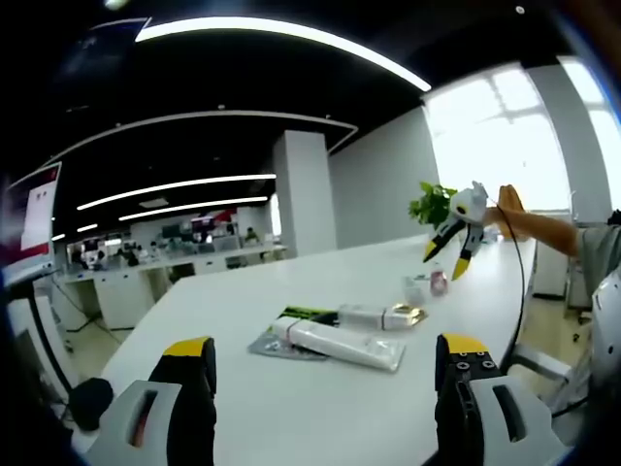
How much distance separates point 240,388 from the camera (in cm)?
17.3

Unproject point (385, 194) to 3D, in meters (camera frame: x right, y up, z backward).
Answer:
(0.994, 0.771, -2.976)

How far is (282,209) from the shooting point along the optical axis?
10.489 ft

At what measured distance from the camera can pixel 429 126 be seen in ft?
6.820

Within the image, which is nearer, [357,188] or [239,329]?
[239,329]

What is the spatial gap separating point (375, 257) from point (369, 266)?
0.182 metres

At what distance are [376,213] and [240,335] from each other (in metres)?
3.154

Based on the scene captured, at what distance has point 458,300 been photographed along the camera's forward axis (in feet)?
1.052

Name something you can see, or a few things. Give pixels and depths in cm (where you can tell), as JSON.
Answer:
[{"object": "white tube", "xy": [340, 344], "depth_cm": 23.4}, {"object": "small clear bottles", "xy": [440, 282]}]

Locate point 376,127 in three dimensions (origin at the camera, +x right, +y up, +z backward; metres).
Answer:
(0.906, 1.889, -2.841)

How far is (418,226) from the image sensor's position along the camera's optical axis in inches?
100.06

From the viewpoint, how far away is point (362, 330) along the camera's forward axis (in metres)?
0.290

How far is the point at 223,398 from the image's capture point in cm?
15.3

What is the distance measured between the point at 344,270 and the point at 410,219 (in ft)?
7.453

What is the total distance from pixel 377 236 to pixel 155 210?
18.352 ft

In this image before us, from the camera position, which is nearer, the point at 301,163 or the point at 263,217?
the point at 301,163

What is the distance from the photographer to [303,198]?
2938mm

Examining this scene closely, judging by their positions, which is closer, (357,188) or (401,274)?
(401,274)
